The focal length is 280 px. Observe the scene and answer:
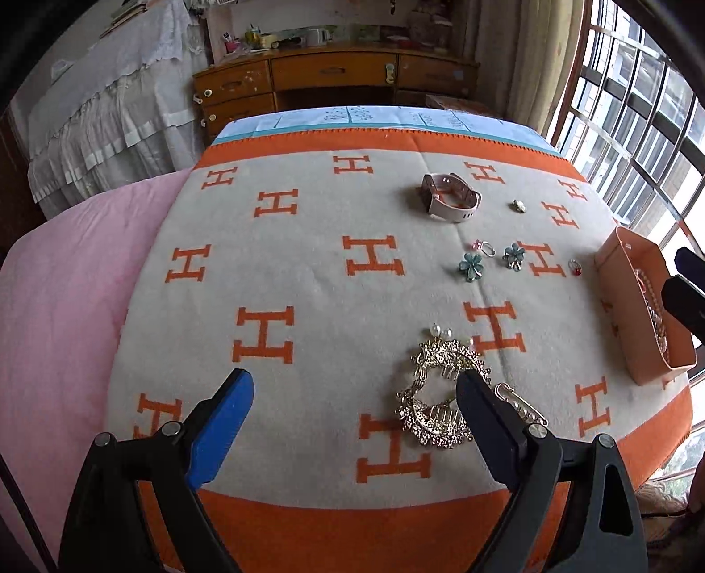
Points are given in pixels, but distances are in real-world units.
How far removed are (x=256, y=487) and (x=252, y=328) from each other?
114mm

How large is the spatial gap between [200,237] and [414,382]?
9.48 inches

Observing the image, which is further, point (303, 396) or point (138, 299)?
point (138, 299)

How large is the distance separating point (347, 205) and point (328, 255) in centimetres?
6.7

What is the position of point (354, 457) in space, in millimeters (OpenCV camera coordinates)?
(1, 102, 142)

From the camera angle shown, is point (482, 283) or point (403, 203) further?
point (403, 203)

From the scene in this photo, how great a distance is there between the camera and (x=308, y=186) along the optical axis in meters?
0.287

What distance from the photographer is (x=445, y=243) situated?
0.236 meters

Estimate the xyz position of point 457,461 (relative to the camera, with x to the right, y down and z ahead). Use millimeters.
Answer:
(66, 108, 136)

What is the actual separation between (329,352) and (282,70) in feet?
3.723

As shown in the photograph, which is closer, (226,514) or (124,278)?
(226,514)

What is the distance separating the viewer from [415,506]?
12.2cm

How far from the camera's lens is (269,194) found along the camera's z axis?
0.928ft

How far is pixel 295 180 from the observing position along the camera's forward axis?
0.295m

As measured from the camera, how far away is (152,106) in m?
0.737

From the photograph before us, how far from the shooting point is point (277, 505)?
0.403 ft

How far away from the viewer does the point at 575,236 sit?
0.821ft

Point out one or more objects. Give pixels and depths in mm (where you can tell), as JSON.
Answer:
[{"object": "white lace cover", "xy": [108, 108]}, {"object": "red-stoned ring", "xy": [575, 266]}, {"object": "wooden desk", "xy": [335, 81], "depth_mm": 873}, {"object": "small ring", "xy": [485, 247]}, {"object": "pink watch", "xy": [449, 199]}, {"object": "small round brooch", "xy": [519, 206], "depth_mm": 266}]
